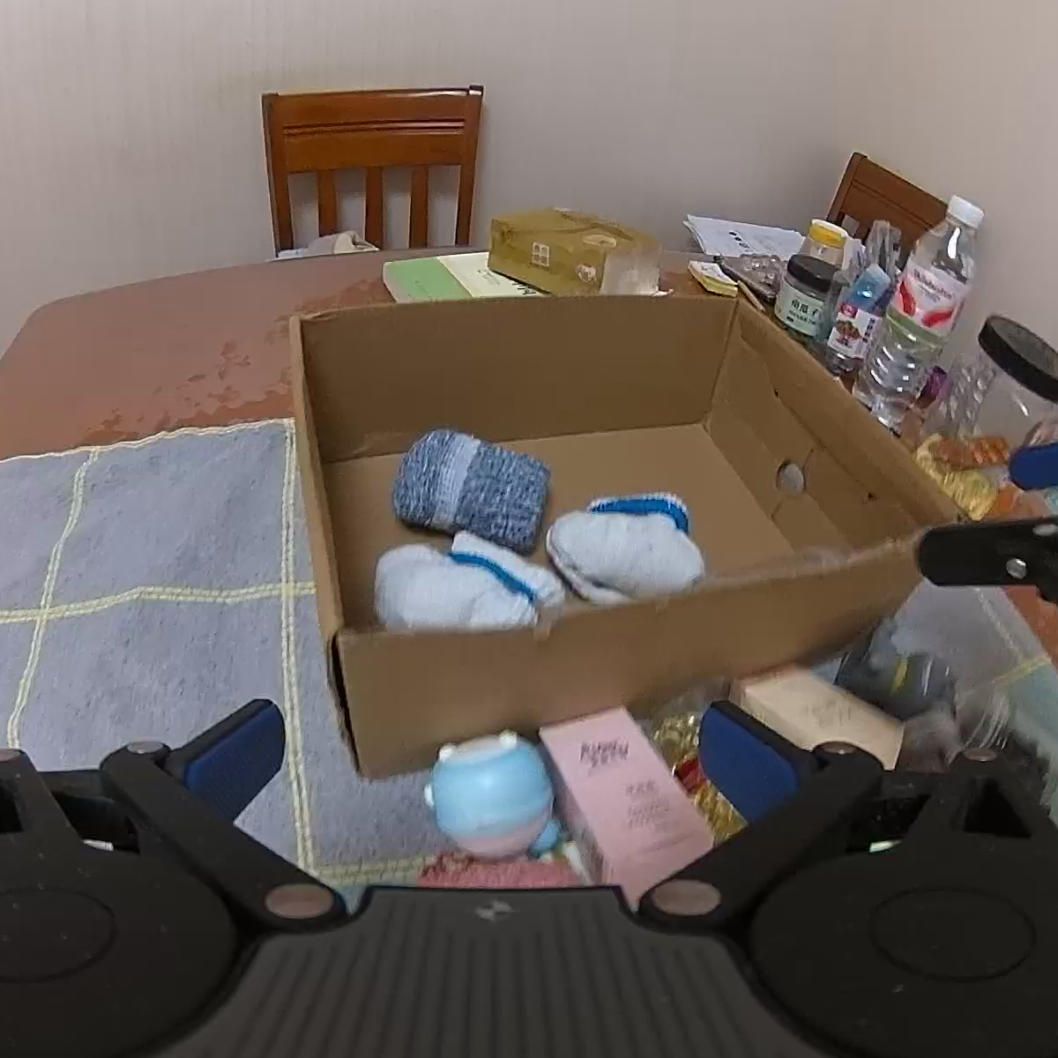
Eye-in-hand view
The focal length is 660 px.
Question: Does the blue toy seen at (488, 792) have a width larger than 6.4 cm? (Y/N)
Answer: N

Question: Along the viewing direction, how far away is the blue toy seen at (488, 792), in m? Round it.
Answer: 0.22 m

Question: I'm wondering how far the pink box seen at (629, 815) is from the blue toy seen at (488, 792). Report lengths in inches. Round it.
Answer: 2 in

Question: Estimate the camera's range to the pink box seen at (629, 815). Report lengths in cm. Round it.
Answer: 21 cm

